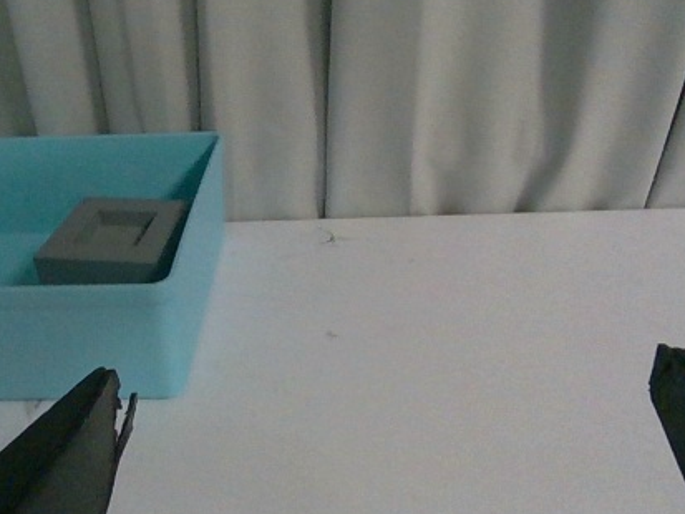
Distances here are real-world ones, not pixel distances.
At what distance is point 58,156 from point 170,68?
0.133 m

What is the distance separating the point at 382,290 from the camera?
55.8 centimetres

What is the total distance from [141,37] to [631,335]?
455mm

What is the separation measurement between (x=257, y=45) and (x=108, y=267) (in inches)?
9.09

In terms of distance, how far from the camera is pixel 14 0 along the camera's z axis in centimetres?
50.5

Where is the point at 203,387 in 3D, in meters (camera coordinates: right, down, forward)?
(-0.098, 0.091, 0.465)

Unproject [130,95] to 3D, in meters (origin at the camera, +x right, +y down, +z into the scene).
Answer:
(-0.188, -0.144, 0.569)

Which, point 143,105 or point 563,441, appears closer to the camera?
point 563,441

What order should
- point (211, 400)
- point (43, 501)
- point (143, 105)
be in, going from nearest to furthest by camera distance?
1. point (43, 501)
2. point (211, 400)
3. point (143, 105)

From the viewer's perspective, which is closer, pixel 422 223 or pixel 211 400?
pixel 211 400

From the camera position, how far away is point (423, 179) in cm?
63.9

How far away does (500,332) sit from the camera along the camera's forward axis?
0.515 metres

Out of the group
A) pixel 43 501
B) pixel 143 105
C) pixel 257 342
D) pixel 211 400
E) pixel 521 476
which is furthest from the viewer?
pixel 143 105

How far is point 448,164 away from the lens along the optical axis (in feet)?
2.092

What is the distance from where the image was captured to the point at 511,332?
0.515m

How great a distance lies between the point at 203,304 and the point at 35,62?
0.254 metres

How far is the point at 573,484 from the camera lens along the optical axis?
0.402 meters

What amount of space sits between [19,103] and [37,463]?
1.927ft

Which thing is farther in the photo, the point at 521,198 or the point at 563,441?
the point at 521,198

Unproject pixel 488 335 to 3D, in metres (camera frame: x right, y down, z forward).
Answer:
(0.110, 0.059, 0.513)

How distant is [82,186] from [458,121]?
0.353 metres

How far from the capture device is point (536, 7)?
21.66 inches

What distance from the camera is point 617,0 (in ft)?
1.765
